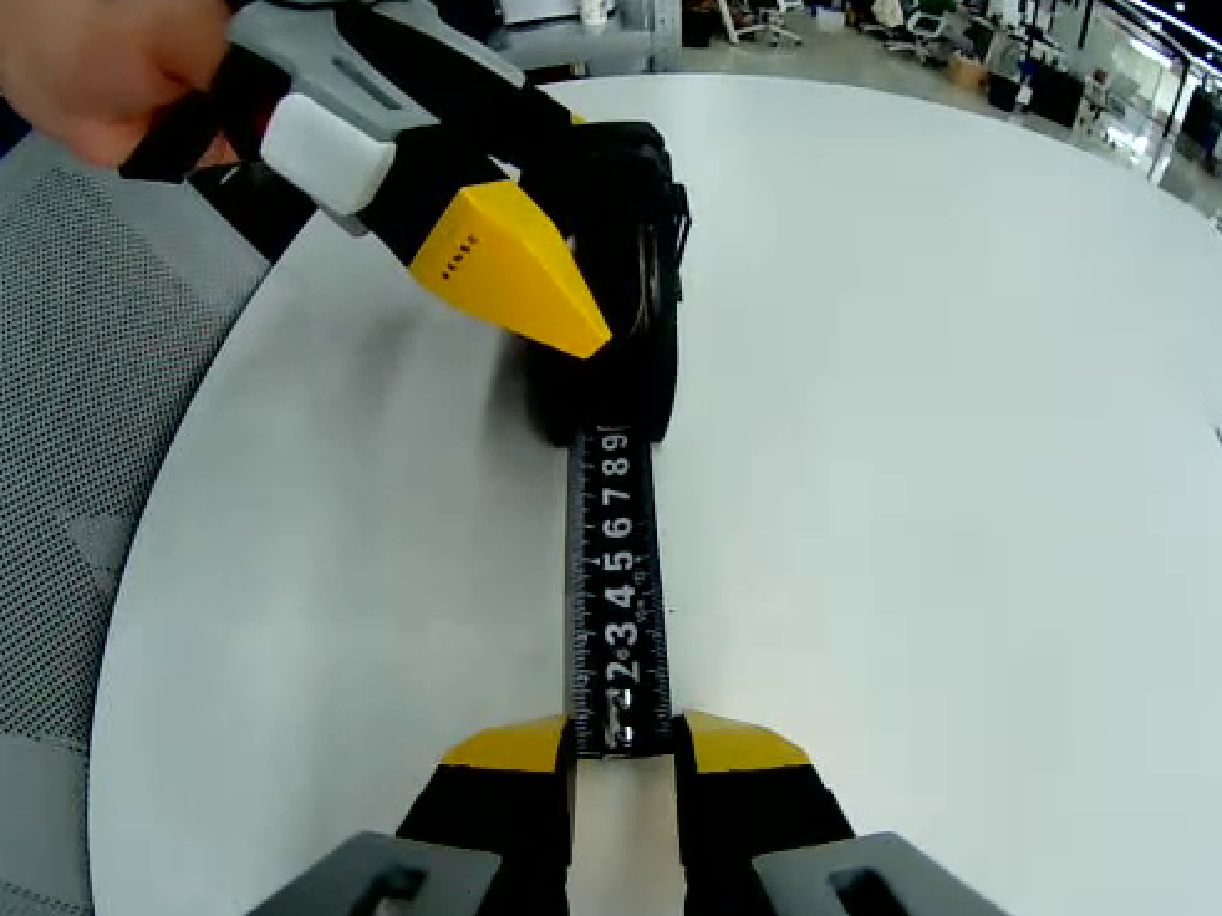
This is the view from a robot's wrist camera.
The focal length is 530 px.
If I'm looking through this camera, how far away is the tape measure at column 620, row 693? Use a full sentence.

Relative to the camera, the tape measure at column 620, row 693 sits at a depth of 116 millimeters.

Quick check: width of the tape measure at column 620, row 693? Use a full sentence.

The true width of the tape measure at column 620, row 693 is 24 millimeters.

